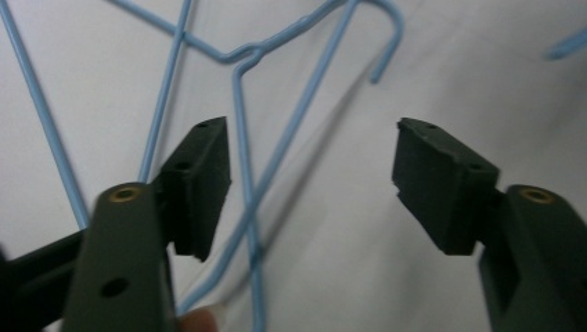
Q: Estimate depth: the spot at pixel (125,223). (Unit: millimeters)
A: approximately 66 millimeters
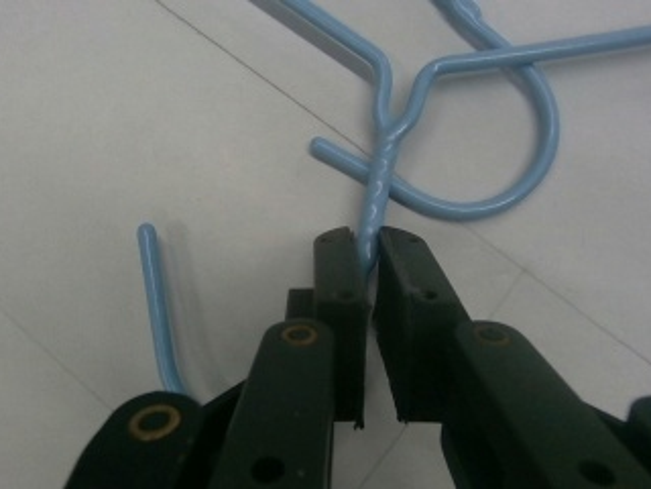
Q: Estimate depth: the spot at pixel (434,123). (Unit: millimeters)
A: approximately 118 millimeters
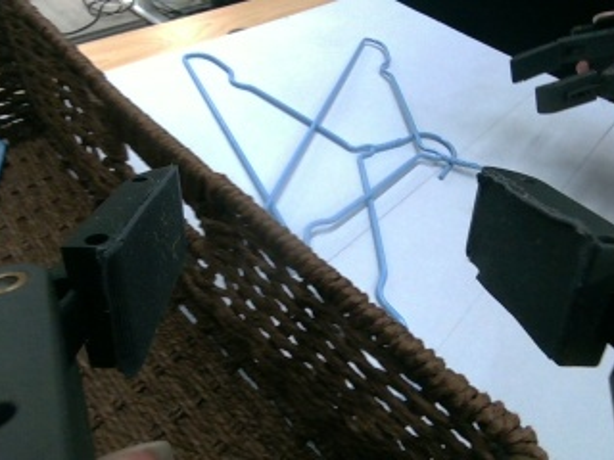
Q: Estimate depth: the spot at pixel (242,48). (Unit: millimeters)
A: approximately 472 millimeters
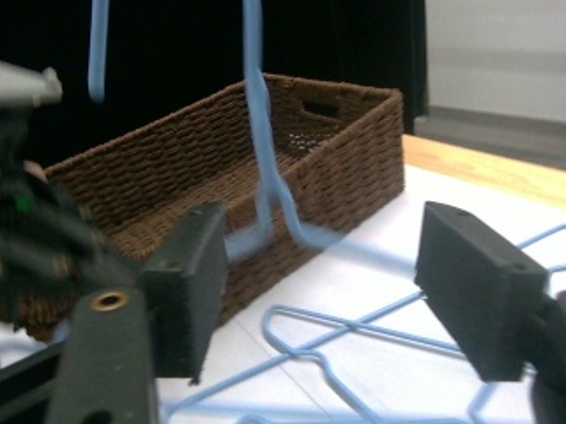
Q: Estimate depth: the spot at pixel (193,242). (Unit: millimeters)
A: approximately 80 millimeters
